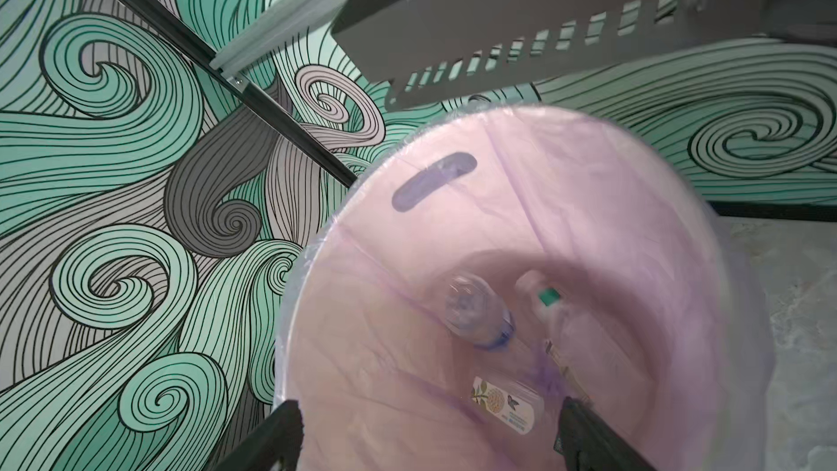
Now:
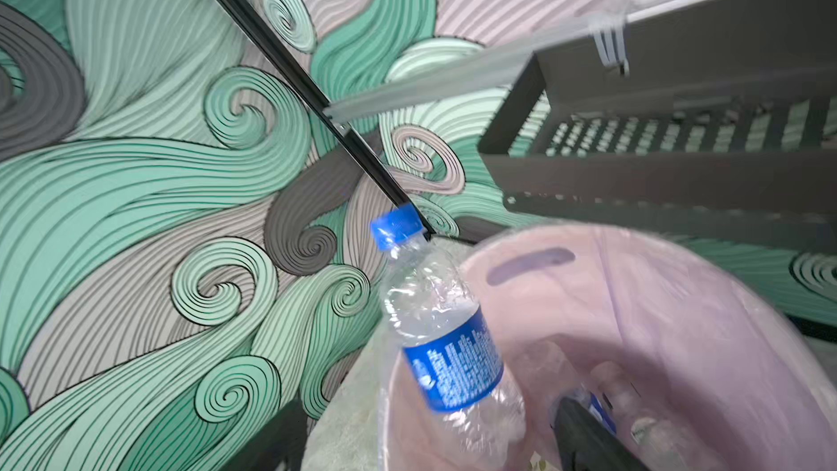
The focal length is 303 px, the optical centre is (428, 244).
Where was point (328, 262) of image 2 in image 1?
[255, 239]
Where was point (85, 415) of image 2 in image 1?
out of view
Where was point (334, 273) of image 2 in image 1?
[264, 250]
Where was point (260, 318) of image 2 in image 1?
[183, 311]
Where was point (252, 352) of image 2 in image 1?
[182, 349]
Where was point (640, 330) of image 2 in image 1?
[552, 228]
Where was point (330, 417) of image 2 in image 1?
hidden
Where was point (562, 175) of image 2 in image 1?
[414, 35]
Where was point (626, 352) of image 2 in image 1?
[549, 260]
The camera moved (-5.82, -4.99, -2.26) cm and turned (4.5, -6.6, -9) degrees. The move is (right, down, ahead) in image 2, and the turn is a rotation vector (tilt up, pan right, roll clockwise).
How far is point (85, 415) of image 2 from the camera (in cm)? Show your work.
Match in image 1: out of view, so can't triangulate
Estimated depth ~ 48.0 cm
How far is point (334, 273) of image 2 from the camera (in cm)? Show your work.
Match in image 1: (264, 250)
Lens distortion: small
Corrected for the turn = (264, 250) rotated by (-4.5, 6.6, 9) degrees = (306, 251)
Shift in x = 306 - 334 = -28 px
Pixels from centre = 306 - 428 = -122 px
Depth = (focal length * move right - pixels from centre * move ahead) / shift = (303 * (-5.82) - (-122) * (-2.26)) / (-28) = (-1763.46 - 275.72) / (-28) = -2039.18 / (-28) = 72.8 cm
